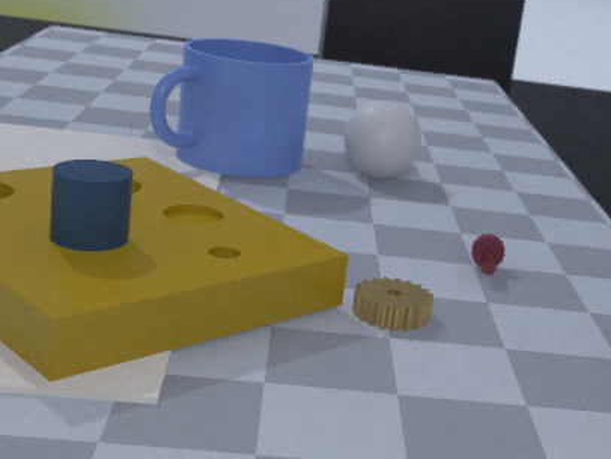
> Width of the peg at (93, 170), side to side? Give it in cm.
3.5
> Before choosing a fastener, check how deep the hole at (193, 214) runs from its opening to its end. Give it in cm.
0.4
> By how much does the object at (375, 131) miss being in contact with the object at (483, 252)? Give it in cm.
14.0
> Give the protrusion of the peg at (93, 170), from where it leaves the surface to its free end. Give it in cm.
3.2
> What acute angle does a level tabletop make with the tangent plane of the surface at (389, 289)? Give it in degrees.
3
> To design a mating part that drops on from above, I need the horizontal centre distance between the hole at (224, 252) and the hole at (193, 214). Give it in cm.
5.4
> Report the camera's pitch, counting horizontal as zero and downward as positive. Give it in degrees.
19
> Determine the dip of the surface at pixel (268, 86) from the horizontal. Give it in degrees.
90
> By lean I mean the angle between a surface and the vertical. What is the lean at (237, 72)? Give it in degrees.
0
